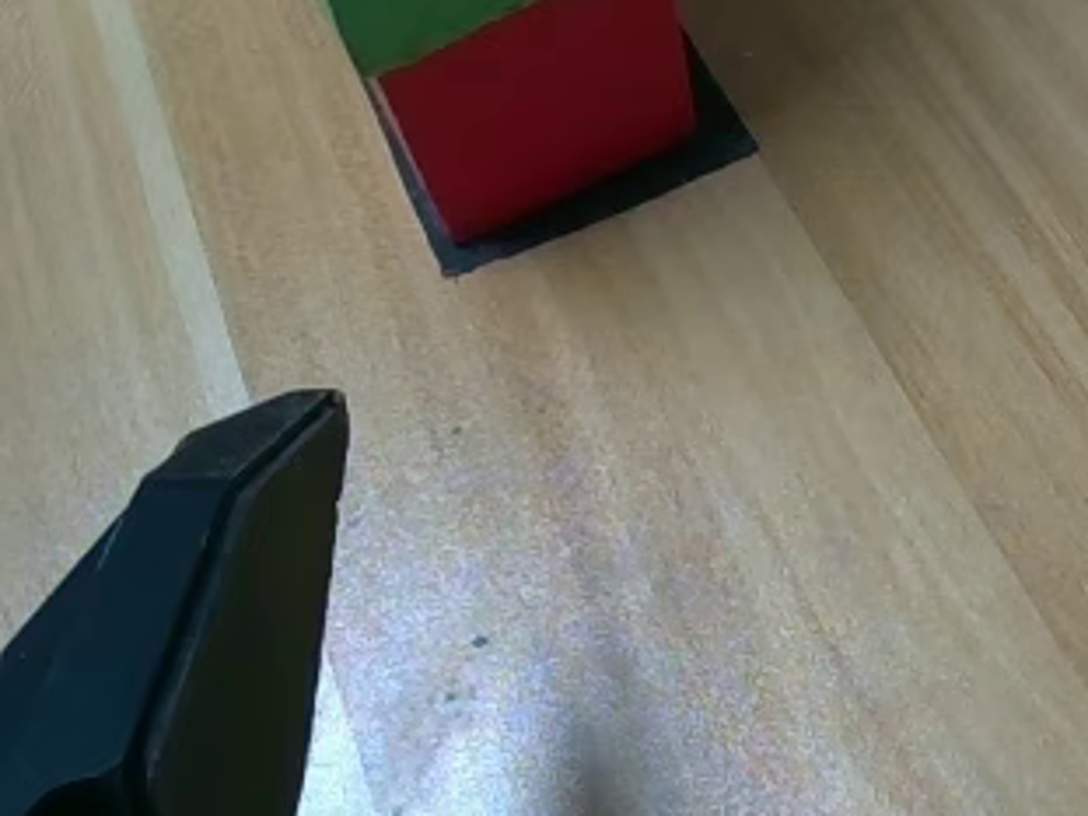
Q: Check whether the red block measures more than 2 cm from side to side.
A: yes
